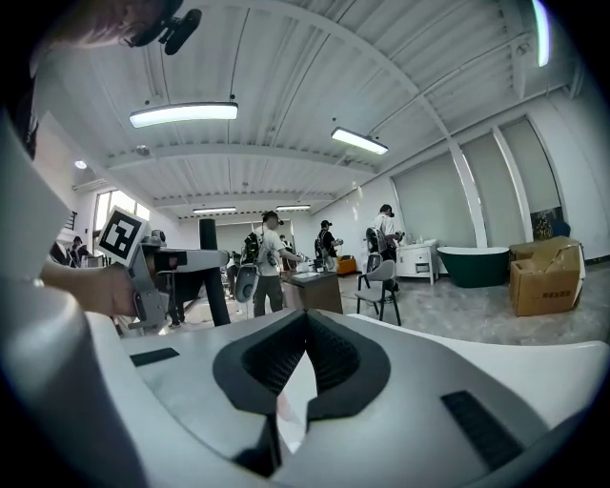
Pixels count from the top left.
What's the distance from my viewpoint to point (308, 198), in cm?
466.7 centimeters.
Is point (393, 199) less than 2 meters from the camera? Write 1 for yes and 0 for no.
0
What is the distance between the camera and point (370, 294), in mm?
1566 millimeters.
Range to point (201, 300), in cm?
407.3 centimeters.
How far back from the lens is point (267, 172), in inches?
120.1 inches.
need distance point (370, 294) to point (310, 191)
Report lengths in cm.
372.6 centimeters.
